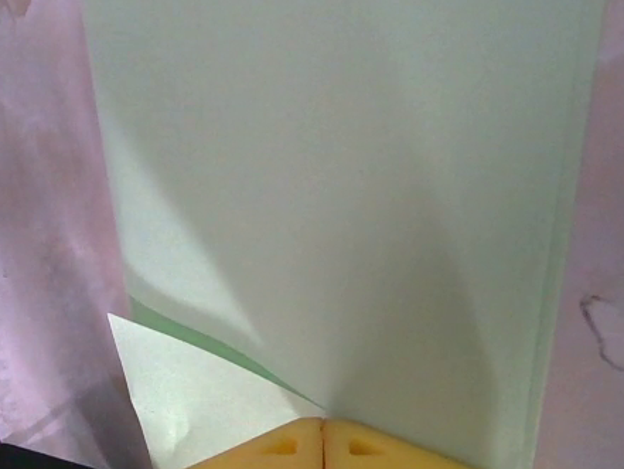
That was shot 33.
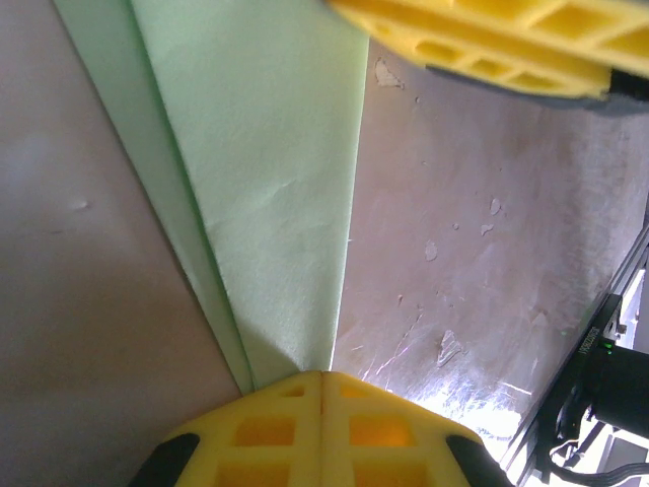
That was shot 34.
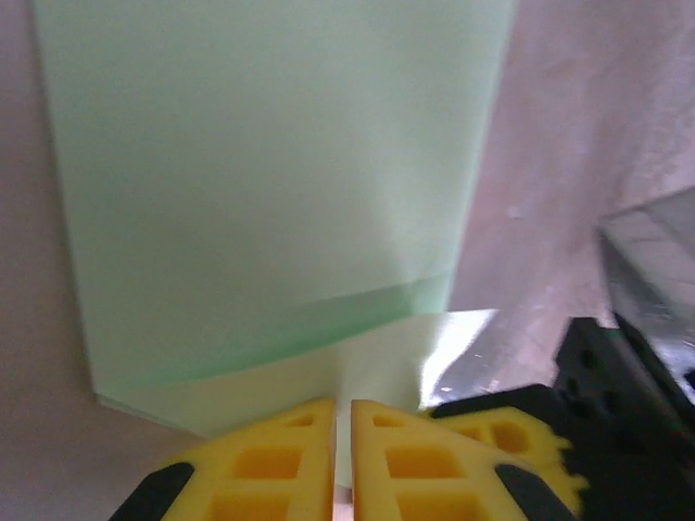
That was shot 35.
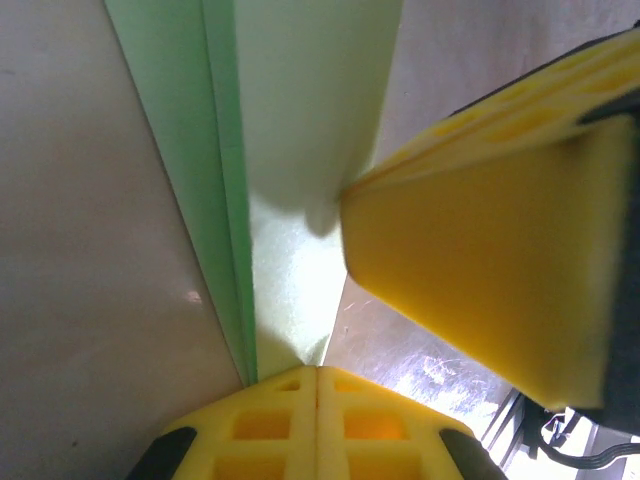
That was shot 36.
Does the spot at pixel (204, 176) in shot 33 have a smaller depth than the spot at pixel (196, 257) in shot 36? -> no
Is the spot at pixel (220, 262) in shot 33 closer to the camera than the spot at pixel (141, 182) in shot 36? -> no
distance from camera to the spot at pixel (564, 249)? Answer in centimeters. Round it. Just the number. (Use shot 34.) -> 24
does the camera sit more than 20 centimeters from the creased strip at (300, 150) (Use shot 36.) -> no
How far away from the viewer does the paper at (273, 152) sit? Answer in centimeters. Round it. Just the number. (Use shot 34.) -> 8
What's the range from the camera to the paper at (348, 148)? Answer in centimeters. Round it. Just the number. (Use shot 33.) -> 8
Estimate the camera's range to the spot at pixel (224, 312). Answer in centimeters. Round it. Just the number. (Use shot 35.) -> 8
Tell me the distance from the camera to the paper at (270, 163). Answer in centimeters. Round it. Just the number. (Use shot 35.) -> 7
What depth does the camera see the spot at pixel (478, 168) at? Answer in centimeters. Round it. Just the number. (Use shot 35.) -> 12
